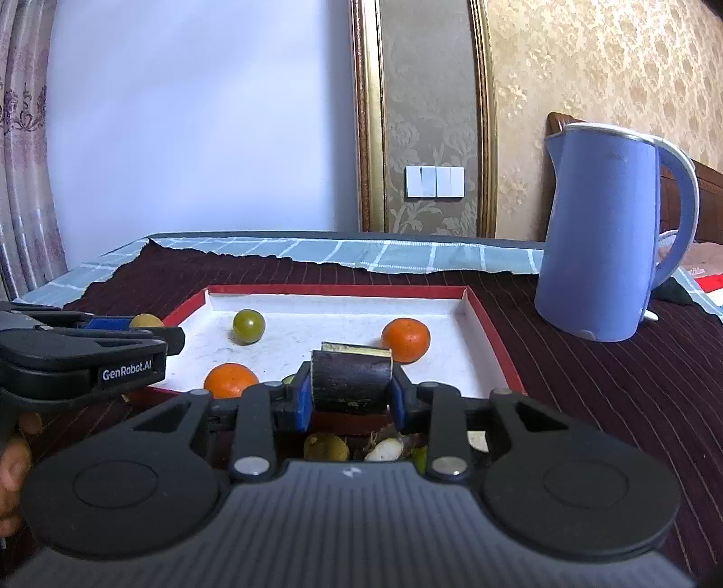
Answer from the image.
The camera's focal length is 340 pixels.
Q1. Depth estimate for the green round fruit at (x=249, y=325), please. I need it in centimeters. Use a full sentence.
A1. Looking through the camera, the green round fruit at (x=249, y=325) is about 31.8 centimeters away.

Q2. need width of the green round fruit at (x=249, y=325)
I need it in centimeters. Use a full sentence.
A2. The width of the green round fruit at (x=249, y=325) is 3.2 centimeters.

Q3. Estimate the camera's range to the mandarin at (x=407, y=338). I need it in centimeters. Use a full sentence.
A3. The mandarin at (x=407, y=338) lies at roughly 27.6 centimeters from the camera.

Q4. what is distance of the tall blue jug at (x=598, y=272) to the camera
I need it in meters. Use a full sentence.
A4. From where the picture was taken, the tall blue jug at (x=598, y=272) is about 0.279 meters away.

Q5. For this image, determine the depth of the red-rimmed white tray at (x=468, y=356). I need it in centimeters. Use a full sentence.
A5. The range from the camera to the red-rimmed white tray at (x=468, y=356) is 29.1 centimeters.

